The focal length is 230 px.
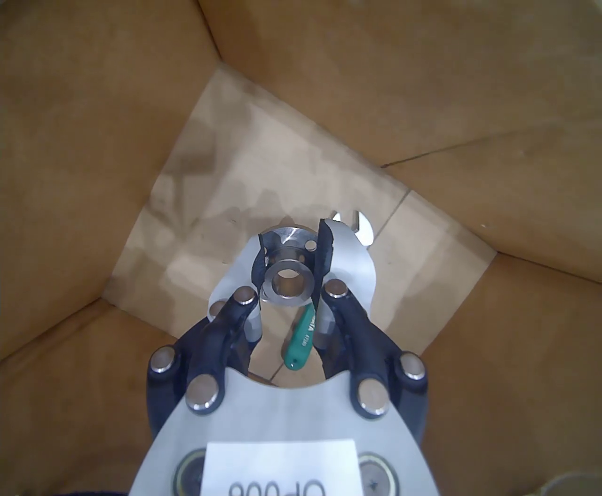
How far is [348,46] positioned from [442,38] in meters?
0.035

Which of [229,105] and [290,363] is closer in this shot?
[229,105]

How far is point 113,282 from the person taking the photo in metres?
0.190

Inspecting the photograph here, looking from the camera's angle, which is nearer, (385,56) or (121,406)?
(385,56)

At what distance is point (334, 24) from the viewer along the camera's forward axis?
7.3 centimetres

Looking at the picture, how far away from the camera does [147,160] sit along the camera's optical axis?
5.86 inches

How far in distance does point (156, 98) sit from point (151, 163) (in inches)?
1.90

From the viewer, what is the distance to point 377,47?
73 mm

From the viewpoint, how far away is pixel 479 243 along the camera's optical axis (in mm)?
195

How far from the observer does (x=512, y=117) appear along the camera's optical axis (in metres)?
0.065

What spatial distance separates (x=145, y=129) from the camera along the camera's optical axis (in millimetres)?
129

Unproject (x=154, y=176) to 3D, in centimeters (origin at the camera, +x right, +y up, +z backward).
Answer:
(-10.6, 4.6, -17.0)

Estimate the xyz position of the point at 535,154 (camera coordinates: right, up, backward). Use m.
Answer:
(0.086, 0.029, -0.072)

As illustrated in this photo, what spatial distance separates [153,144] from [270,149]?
80mm

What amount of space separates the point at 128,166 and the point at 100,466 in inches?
6.66

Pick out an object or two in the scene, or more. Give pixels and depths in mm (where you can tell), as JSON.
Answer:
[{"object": "green-handled wrench", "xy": [301, 340], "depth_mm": 198}, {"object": "steel flanged collar", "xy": [288, 282]}]

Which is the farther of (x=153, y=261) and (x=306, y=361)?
(x=306, y=361)

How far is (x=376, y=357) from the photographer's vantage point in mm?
65
